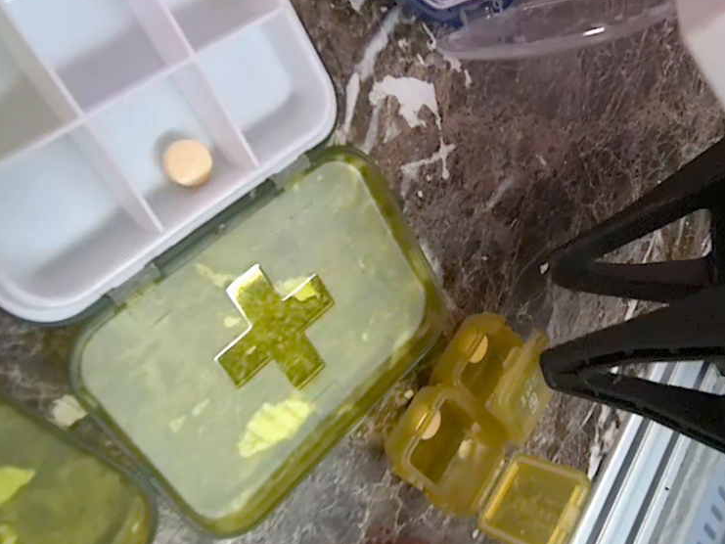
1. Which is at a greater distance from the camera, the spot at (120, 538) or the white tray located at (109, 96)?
the spot at (120, 538)
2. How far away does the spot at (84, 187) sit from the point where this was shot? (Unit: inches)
6.5 in
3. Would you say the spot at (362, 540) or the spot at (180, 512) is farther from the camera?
the spot at (362, 540)
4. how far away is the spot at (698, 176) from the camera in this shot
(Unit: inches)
7.9 in
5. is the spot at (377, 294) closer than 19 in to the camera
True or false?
true
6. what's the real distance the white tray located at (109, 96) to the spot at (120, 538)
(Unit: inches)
4.1 in
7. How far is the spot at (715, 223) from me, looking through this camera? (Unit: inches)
8.2 in
